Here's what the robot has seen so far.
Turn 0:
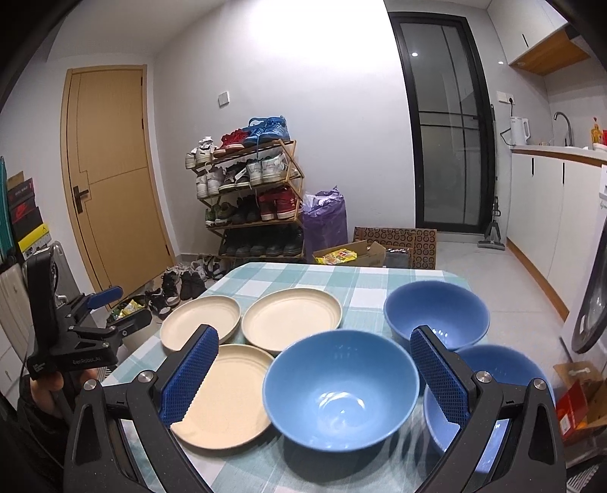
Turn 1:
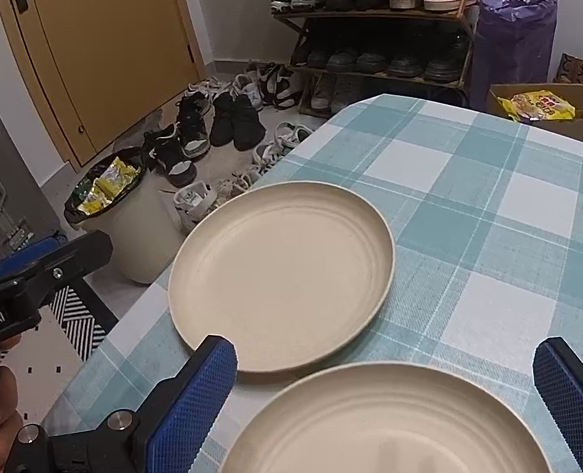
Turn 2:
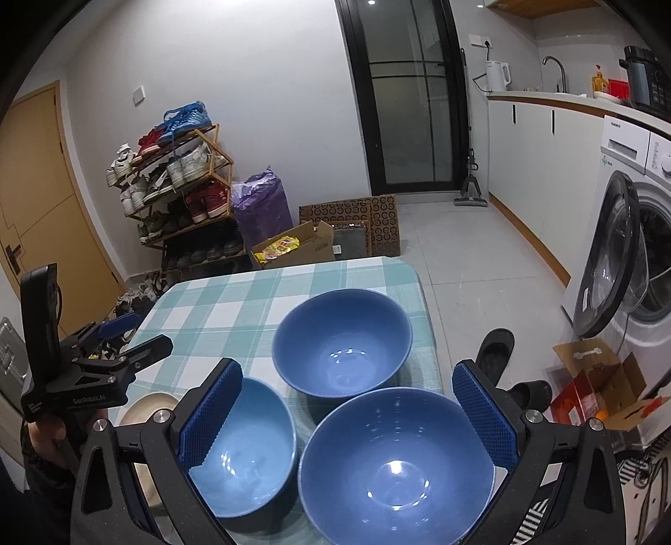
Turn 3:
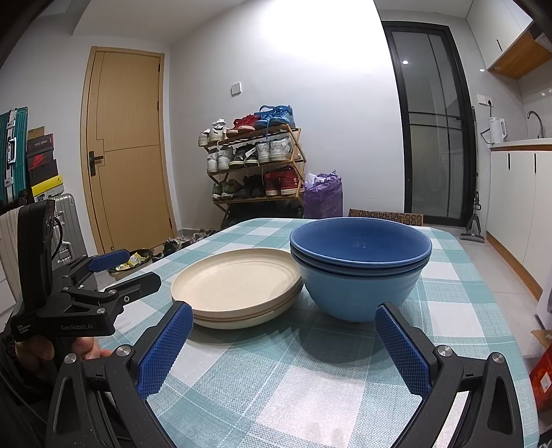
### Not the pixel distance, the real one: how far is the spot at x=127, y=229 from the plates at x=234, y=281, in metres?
1.96 m

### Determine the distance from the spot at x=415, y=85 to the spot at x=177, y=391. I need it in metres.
2.35 m

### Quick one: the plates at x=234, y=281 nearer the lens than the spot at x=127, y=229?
yep

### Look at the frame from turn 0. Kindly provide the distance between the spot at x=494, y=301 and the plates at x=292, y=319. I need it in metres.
1.20 m

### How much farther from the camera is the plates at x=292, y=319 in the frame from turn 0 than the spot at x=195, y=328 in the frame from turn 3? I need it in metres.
0.22 m

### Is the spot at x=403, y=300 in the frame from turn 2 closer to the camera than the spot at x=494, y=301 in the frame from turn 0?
yep

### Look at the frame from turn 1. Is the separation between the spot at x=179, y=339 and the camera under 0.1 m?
nope

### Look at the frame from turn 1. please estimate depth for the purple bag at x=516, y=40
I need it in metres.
0.67 m

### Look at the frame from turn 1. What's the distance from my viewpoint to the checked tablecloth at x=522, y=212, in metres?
0.31 m

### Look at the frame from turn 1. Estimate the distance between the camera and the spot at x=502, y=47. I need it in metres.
0.71 m

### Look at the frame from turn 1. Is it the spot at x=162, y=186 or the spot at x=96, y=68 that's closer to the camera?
the spot at x=162, y=186

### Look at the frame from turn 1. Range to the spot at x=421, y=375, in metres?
0.21 m

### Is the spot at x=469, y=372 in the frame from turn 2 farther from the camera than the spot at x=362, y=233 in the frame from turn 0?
nope

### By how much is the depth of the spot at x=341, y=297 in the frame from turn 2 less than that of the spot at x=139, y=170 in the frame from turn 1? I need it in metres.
0.50 m

